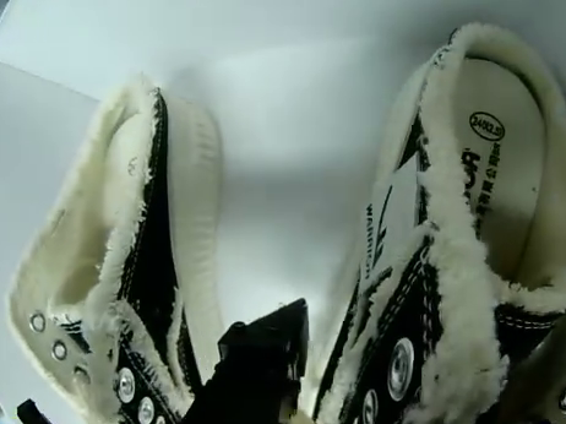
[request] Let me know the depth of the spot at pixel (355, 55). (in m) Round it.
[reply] 0.12 metres
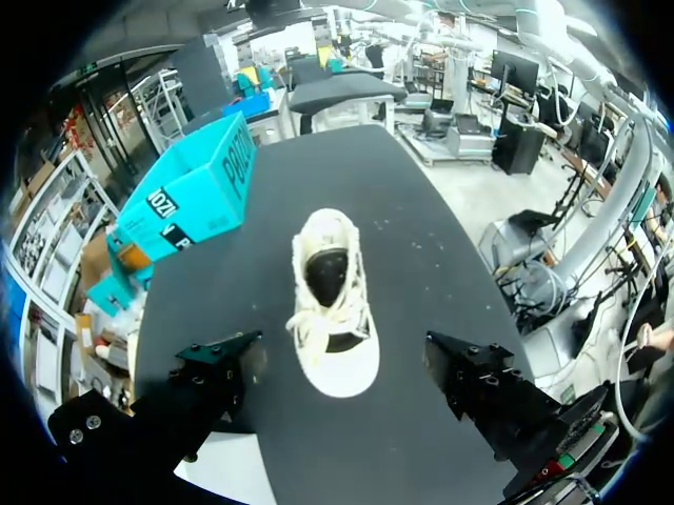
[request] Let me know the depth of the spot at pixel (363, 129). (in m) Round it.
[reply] 0.65 metres
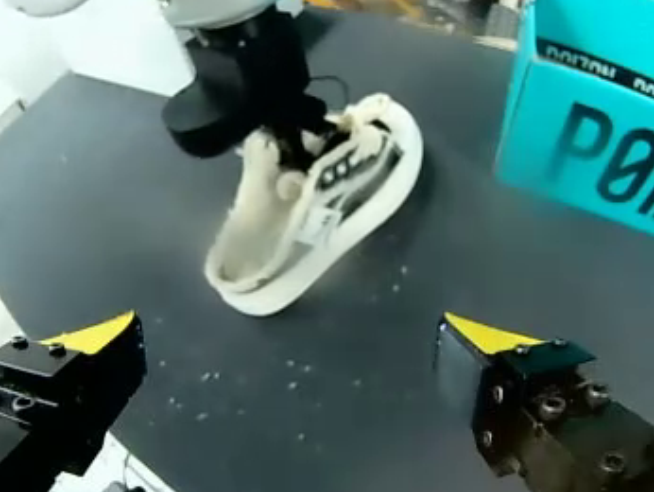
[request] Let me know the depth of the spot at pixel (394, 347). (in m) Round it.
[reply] 0.33 metres
